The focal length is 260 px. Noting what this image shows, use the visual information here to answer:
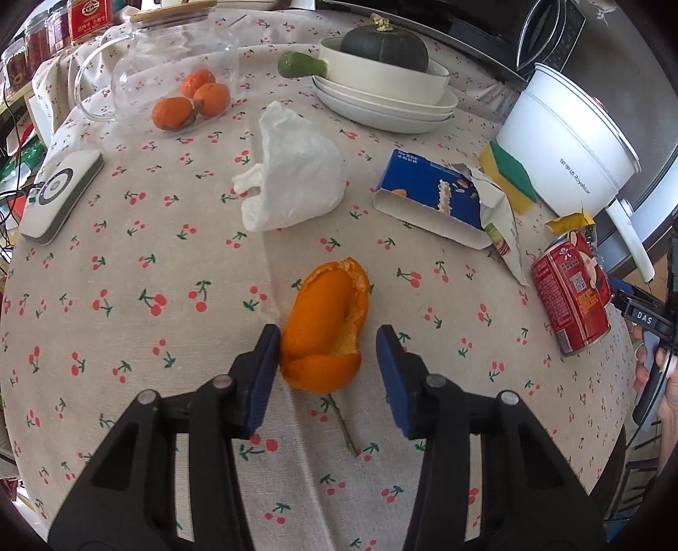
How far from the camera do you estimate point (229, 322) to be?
122 mm

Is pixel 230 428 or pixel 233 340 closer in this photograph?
pixel 230 428

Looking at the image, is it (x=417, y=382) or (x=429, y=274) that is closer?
(x=417, y=382)

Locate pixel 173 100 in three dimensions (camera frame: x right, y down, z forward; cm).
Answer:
(-13.7, -14.8, 16.6)

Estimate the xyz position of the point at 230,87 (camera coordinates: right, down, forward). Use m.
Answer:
(-0.113, -0.210, 0.236)

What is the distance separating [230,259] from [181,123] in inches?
5.94

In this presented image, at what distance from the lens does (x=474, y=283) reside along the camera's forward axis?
171 mm

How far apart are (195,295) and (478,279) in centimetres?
18.9

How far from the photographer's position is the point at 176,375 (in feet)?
0.335

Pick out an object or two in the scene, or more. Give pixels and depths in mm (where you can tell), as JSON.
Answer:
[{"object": "cherry-print tablecloth", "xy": [126, 305], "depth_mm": 110}, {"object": "orange peel", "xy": [323, 328], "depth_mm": 109}, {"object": "torn blue carton", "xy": [436, 196], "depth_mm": 168}, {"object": "squash", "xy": [385, 49], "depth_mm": 185}, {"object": "crumpled white tissue", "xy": [293, 182], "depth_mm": 124}, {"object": "red can", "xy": [569, 296]}]

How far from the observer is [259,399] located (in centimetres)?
7.8

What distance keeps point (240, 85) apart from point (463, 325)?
33.3 cm

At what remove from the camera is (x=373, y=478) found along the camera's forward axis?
0.095 meters

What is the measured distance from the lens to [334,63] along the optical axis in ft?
0.640

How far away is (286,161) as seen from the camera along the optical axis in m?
0.115

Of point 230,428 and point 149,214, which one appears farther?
point 149,214

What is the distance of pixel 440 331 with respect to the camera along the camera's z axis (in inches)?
5.71

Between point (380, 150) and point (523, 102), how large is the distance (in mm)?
266
